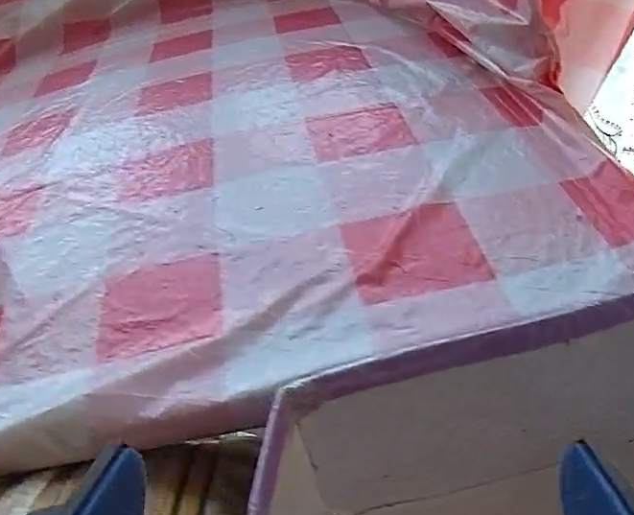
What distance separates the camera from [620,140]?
1033mm

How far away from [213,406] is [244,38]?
37.4 centimetres

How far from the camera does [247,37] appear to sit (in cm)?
48.9

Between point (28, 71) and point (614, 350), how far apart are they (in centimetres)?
58.3

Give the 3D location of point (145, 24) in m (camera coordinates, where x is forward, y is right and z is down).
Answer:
(0.578, -0.184, -0.249)

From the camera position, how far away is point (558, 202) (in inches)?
10.50

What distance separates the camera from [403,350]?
20.6 centimetres

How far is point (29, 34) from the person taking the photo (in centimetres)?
57.5

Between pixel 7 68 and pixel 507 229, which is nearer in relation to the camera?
pixel 507 229

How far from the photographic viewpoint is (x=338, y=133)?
1.109 ft

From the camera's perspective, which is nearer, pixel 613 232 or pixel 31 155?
pixel 613 232

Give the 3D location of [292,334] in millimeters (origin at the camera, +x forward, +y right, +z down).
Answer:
(229, -10, 30)

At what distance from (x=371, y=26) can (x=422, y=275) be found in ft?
1.00

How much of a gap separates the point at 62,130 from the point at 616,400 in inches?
15.84

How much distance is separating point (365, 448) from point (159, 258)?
0.427 feet

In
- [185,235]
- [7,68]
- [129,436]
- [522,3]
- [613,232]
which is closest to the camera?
[129,436]

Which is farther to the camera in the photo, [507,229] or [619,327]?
[507,229]

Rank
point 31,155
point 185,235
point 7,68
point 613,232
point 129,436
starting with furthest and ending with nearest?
1. point 7,68
2. point 31,155
3. point 185,235
4. point 613,232
5. point 129,436

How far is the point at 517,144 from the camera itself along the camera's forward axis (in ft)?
1.01

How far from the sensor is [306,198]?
0.29m

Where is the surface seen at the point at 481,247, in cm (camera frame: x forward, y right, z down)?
(25.1, 7.1, -0.5)

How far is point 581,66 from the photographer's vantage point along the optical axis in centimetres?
37.6

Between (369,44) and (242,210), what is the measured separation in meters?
0.22
